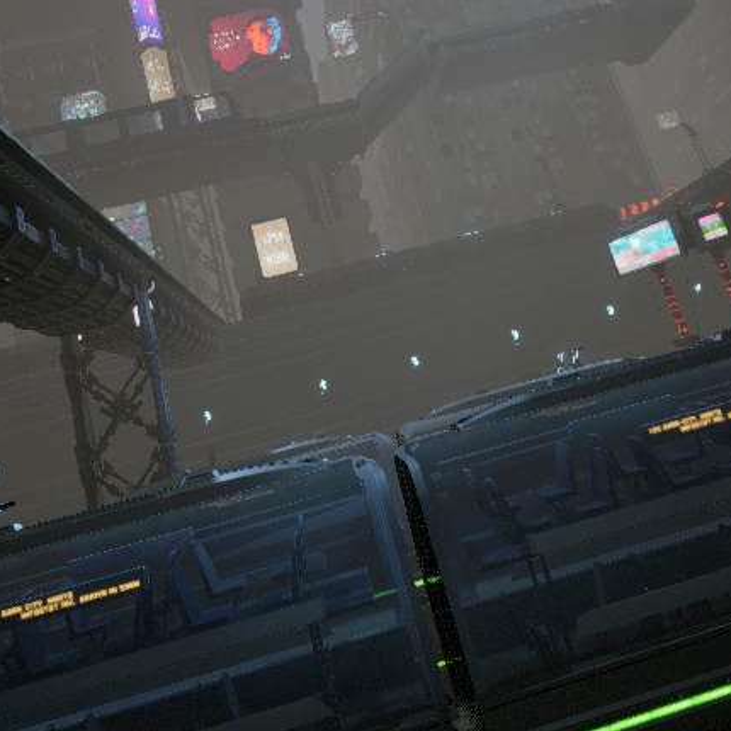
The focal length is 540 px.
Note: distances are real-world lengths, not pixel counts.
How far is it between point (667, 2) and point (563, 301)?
22641 millimetres

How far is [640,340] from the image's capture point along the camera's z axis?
32.7 m

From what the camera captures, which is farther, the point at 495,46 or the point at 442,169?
the point at 442,169

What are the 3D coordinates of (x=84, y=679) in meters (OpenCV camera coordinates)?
(-3.23, 3.51, 6.63)

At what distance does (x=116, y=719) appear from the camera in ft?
28.9

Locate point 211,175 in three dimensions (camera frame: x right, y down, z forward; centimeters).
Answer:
(-1061, -1317, 3569)

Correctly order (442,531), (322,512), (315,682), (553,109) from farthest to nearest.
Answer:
1. (553,109)
2. (442,531)
3. (322,512)
4. (315,682)

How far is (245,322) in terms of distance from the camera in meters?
31.6

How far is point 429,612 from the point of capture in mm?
13327

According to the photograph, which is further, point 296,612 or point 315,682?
point 315,682

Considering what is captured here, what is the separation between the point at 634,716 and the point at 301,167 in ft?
114

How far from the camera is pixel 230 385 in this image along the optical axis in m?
30.8

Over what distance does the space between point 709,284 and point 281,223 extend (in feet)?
98.2

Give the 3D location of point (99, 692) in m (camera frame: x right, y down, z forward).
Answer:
(-4.00, 4.80, 8.71)

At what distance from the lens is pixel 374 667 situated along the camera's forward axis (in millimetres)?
9116

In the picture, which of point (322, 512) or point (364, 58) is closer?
point (322, 512)

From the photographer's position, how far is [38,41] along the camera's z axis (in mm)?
43832

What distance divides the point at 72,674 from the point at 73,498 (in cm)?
2650

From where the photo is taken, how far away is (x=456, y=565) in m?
13.4

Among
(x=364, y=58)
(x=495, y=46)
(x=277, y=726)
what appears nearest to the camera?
(x=277, y=726)

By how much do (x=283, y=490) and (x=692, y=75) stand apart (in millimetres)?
82760

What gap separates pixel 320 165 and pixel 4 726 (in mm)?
33391

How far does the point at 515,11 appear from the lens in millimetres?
45811
